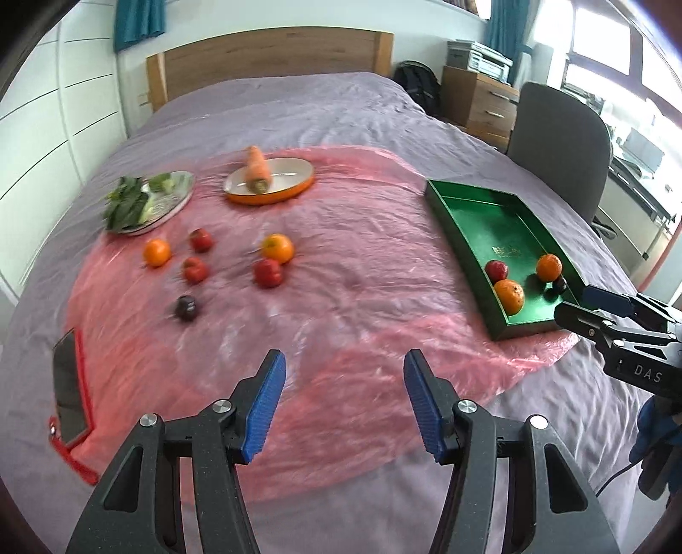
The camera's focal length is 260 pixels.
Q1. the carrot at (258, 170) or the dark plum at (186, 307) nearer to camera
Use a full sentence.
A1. Of the dark plum at (186, 307) and the carrot at (258, 170), the one nearer the lens is the dark plum.

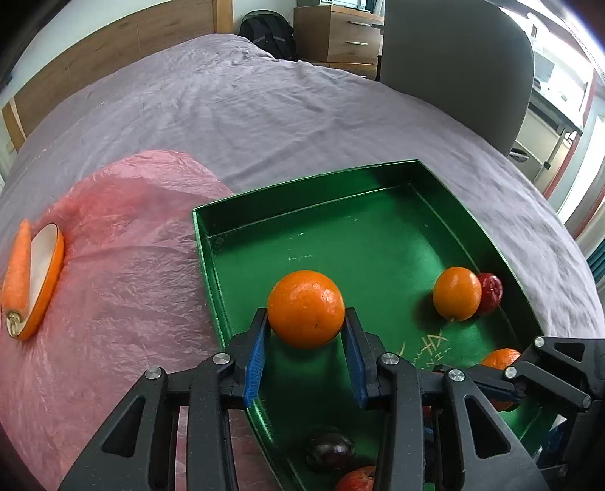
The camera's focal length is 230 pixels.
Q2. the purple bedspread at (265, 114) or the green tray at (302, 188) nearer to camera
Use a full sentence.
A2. Of the green tray at (302, 188) and the purple bedspread at (265, 114), the one nearer the lens is the green tray.

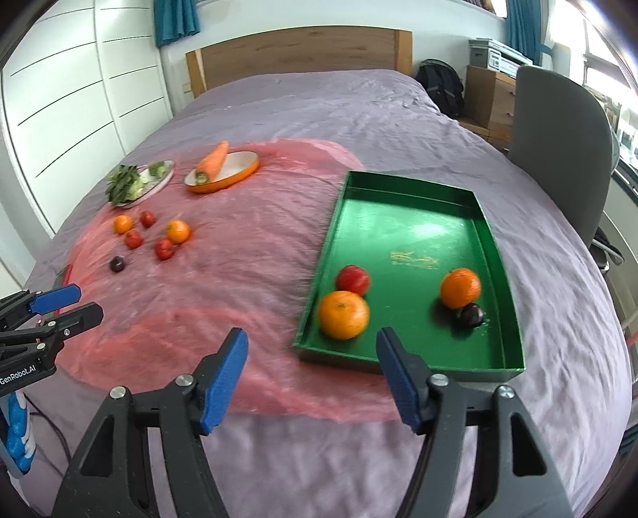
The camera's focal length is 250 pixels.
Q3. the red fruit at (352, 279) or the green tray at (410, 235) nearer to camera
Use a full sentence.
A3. Of the green tray at (410, 235) and the red fruit at (352, 279), the one nearer the lens is the red fruit.

